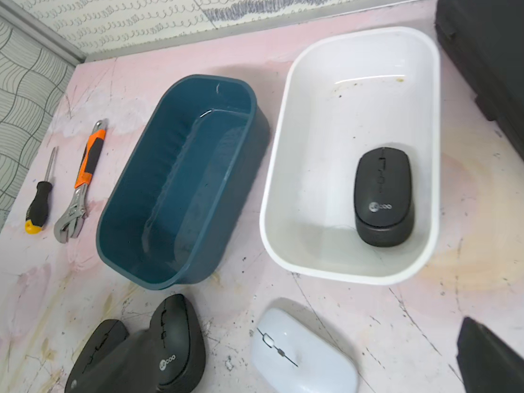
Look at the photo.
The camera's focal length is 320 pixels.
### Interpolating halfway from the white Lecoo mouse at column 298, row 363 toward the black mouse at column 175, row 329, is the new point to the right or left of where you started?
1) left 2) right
1

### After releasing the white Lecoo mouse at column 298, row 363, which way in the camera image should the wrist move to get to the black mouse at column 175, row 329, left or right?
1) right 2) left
2

